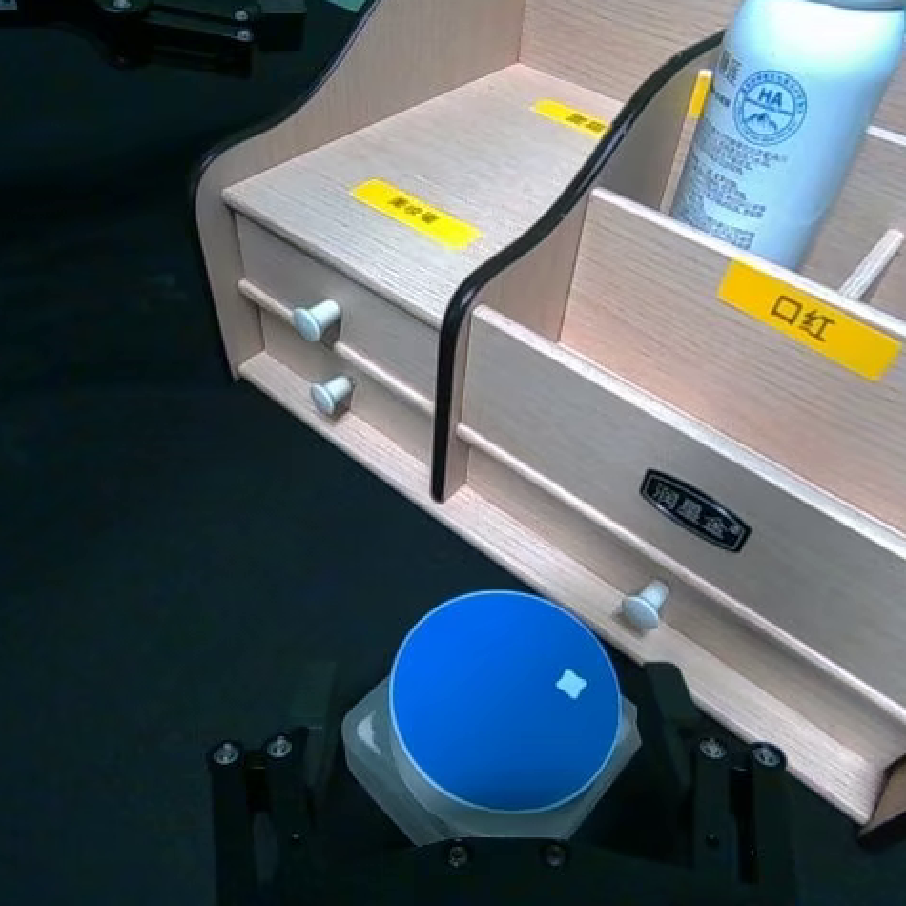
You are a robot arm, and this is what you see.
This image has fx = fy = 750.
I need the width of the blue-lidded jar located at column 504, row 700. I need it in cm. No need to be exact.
About 6 cm, judging by the image.
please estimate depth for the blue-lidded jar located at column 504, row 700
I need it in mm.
Around 171 mm.
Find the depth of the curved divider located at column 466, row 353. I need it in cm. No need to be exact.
Somewhere near 22 cm.
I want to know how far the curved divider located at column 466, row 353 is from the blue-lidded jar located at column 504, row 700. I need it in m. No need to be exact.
~0.10 m
